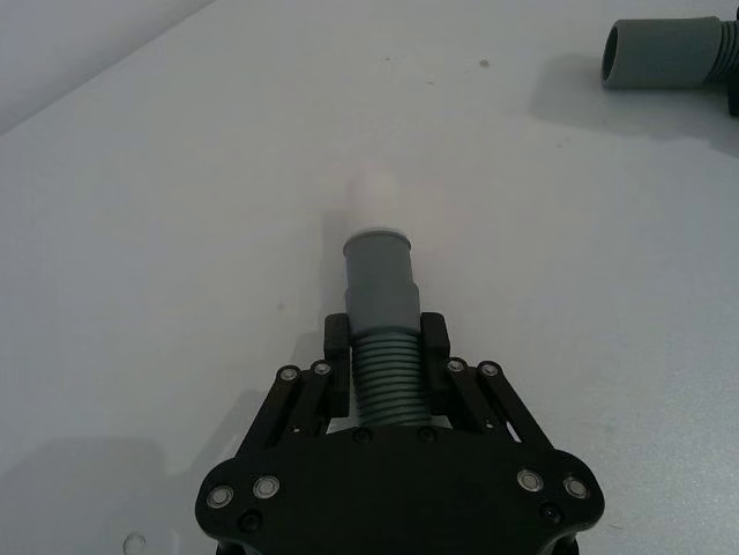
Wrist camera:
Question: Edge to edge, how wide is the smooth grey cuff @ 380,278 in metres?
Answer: 0.024

